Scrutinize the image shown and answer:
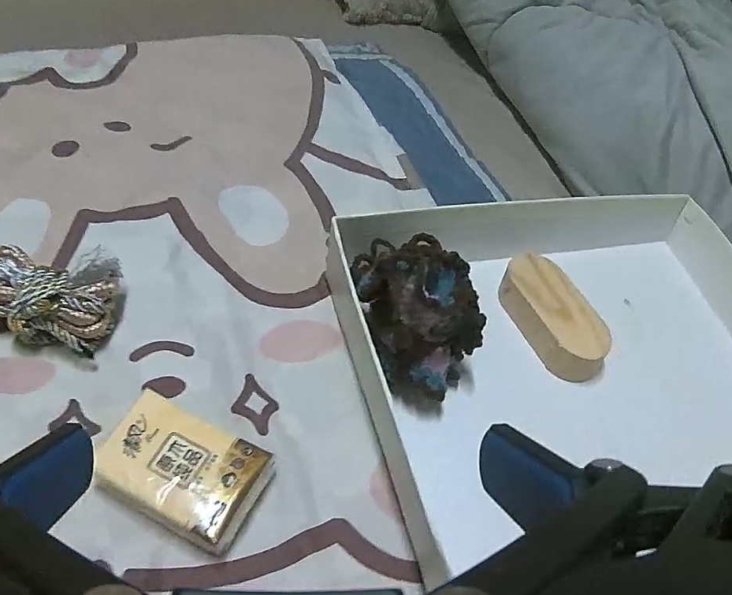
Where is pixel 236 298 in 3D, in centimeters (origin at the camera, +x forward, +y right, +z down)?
(35.3, -7.8, 0.1)

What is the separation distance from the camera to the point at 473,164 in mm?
501

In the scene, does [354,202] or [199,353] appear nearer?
[199,353]

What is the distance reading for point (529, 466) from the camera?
118mm

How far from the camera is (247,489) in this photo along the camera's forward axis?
253 millimetres

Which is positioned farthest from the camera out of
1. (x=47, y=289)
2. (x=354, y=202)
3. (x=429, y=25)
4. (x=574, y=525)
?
(x=429, y=25)

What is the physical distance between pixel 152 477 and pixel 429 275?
0.173m

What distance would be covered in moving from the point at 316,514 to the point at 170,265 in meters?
0.182

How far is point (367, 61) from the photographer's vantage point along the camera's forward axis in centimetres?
58.5

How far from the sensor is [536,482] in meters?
0.113

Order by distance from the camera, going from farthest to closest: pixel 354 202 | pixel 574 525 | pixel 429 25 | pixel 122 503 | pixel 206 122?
pixel 429 25, pixel 206 122, pixel 354 202, pixel 122 503, pixel 574 525

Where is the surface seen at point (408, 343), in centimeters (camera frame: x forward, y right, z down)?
(30.3, 2.2, 2.4)

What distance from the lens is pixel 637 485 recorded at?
0.090 meters

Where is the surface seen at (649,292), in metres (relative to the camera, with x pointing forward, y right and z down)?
(0.422, 0.223, -0.003)

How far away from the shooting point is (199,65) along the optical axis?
50.8 cm

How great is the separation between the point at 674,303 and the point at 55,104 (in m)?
0.543

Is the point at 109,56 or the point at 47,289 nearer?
the point at 47,289

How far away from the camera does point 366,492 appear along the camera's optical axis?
0.286 m

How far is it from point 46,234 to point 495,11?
1.698 feet

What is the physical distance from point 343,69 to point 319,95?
0.084 meters

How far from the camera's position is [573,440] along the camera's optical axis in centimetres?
32.6

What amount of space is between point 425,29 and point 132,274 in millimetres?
568
